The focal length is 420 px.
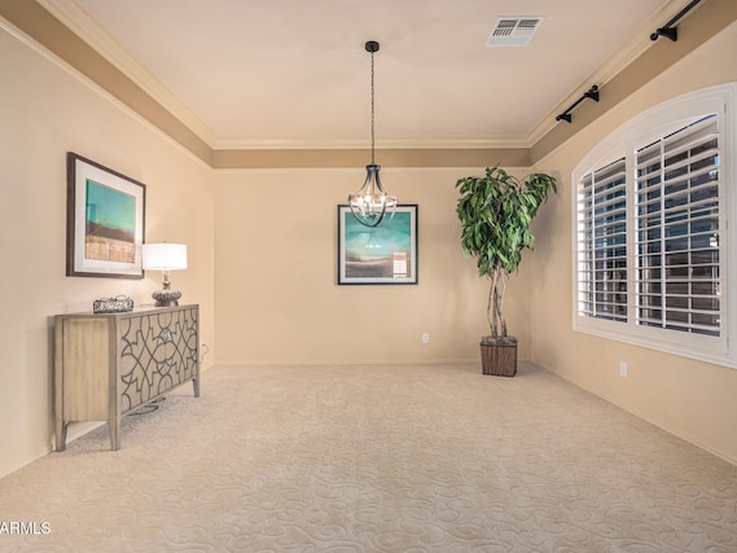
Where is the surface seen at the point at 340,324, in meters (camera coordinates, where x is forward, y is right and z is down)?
(5.42, -0.37, 0.62)

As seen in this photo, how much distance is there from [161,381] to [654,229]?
3895 mm

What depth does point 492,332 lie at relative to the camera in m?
4.76

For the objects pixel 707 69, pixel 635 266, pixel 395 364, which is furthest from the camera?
pixel 395 364

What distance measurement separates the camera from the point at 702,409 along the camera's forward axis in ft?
8.73

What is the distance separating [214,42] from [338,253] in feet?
9.13

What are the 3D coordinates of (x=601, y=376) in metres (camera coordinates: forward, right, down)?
(3.80, 2.13, 0.91)

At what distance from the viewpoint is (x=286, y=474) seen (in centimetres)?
235

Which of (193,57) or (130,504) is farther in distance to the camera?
(193,57)

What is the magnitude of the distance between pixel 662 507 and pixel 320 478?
168cm

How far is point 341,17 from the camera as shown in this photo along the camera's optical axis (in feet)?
9.46

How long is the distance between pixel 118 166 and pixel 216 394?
2185mm

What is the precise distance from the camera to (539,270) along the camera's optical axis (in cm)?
512

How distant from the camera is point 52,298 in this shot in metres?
2.70

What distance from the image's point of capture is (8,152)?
2378 millimetres

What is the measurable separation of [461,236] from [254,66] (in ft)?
9.52

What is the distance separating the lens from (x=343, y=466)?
2439 millimetres

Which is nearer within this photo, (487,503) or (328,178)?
(487,503)

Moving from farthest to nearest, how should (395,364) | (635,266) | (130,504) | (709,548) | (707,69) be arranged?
(395,364), (635,266), (707,69), (130,504), (709,548)

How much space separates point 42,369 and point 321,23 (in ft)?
9.60

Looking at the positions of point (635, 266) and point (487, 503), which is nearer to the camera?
point (487, 503)

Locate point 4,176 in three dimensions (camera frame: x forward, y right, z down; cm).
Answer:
(236, -203, -56)

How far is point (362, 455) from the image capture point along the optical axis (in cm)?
260
